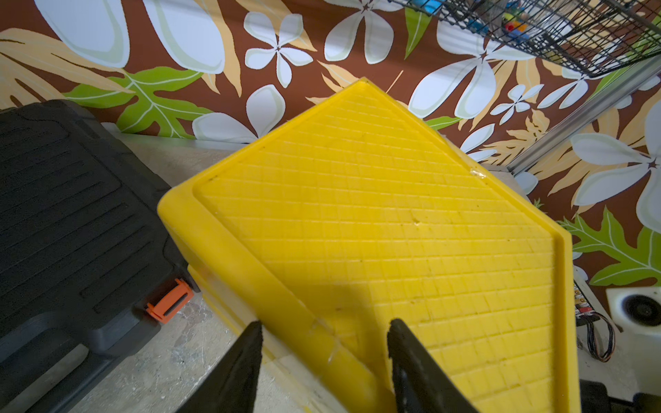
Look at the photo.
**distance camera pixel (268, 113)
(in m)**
About 0.405 m.

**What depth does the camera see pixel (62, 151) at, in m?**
About 0.242 m.

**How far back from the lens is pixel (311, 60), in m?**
About 0.346 m.

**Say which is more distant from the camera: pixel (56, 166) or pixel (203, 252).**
Pixel (56, 166).

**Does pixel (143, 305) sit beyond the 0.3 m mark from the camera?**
No.

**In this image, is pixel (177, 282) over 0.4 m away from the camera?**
No.

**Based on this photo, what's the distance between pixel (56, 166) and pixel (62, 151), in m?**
About 0.019 m.

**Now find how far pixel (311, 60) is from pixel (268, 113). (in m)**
About 0.111 m.

